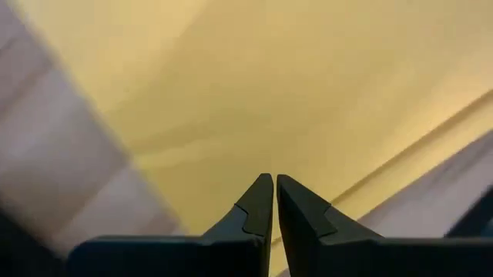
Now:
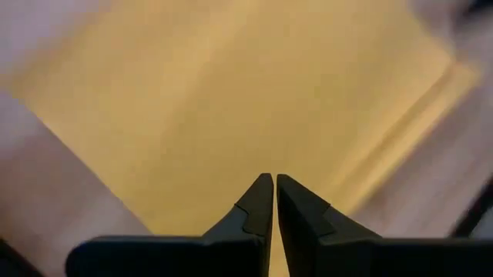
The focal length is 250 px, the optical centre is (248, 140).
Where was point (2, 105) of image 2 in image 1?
out of view
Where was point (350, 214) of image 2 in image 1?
[372, 112]
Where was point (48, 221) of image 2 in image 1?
out of view
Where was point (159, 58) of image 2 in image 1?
out of view
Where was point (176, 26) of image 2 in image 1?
out of view
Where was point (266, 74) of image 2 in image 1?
out of view
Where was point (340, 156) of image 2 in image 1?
[363, 28]
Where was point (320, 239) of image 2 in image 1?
on the gripper
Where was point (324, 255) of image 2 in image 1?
on the gripper
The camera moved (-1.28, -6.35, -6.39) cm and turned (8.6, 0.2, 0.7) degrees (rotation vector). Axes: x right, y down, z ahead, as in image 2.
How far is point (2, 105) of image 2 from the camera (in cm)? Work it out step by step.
Same point in image 1: out of view, so can't triangulate
Estimated depth ~ 19.3 cm
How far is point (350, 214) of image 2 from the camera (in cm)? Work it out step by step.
Same point in image 1: (372, 112)
Lens distortion: small
With the camera's turn undone = (372, 112) rotated by (-8.6, -0.2, -0.7) degrees = (370, 148)
Parallax in y = 148 - 214 = -66 px
Pixels from centre = 148 - 140 = 8 px
Depth = (focal length * move down - pixels from centre * move ahead) / parallax = (250 * (-6.35) - 8 * (-6.39)) / (-66) = (-1587.5 - (-51.12)) / (-66) = -1536.38 / (-66) = 23.3 cm
